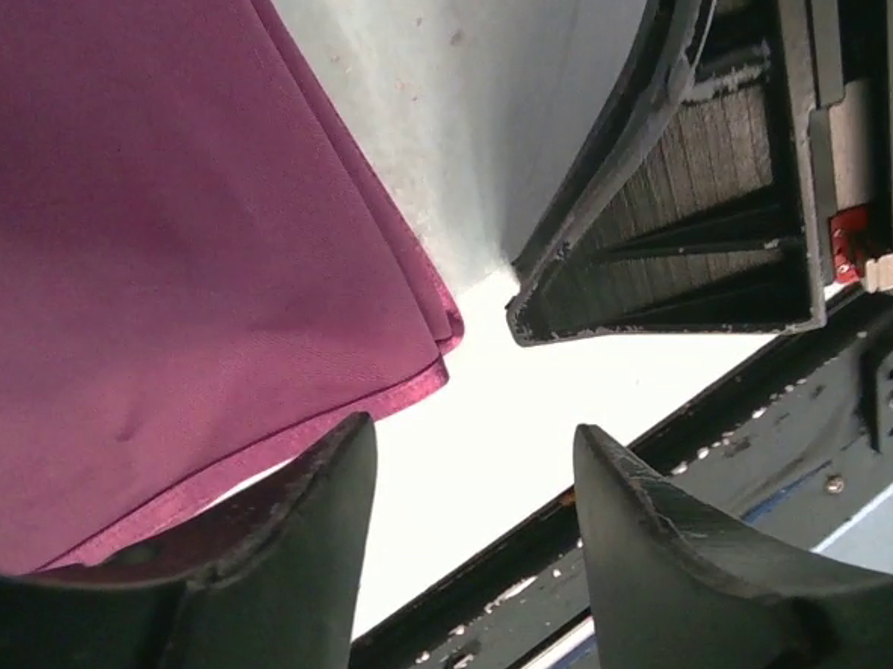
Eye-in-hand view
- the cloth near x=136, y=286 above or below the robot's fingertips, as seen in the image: Above.
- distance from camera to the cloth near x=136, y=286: 0.164 m.
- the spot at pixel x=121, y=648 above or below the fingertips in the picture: Below.
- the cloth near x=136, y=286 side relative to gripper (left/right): Left.
